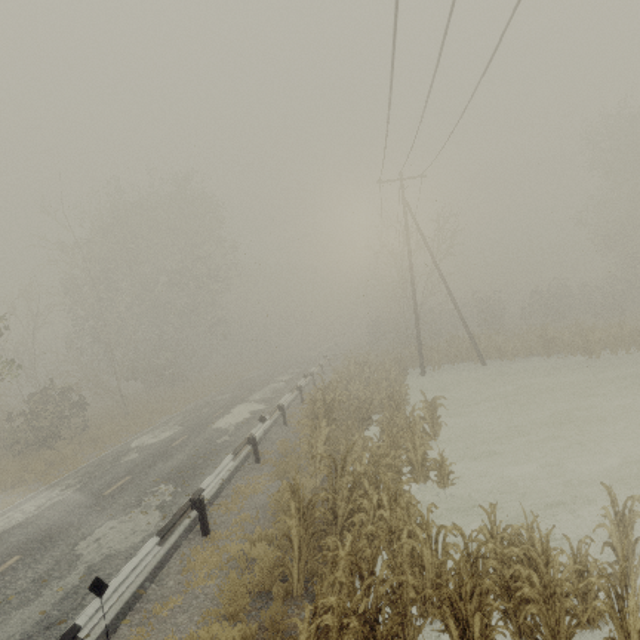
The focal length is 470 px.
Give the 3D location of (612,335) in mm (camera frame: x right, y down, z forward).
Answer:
(15446, 832, 24571)

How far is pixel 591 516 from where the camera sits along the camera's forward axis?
9914mm

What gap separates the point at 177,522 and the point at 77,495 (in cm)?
668

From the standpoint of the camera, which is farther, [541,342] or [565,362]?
[541,342]

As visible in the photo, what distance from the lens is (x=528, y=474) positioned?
12654 mm

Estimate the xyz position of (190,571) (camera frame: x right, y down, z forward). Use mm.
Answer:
(-2560, 4981, 9522)

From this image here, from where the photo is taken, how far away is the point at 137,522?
39.7ft

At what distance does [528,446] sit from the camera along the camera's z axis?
14.8 m

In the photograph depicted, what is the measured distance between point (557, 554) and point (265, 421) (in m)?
13.6

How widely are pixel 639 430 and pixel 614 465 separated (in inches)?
121

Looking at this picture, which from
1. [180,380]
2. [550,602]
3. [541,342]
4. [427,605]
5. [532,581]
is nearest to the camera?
[550,602]

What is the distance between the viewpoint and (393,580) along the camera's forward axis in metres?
6.37

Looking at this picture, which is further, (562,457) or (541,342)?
(541,342)

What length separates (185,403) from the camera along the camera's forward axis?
3331 cm

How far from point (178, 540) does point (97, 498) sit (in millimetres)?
5036

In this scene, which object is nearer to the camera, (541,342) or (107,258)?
(541,342)

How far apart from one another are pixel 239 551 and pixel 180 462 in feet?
27.8

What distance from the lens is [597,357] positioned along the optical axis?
24.6m

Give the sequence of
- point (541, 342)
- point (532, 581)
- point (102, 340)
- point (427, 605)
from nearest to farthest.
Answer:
point (532, 581)
point (427, 605)
point (541, 342)
point (102, 340)

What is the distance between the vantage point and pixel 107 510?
1326 cm

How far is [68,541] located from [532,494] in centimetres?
1122

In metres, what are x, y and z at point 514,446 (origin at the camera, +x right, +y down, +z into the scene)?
(6.23, 4.05, 14.99)
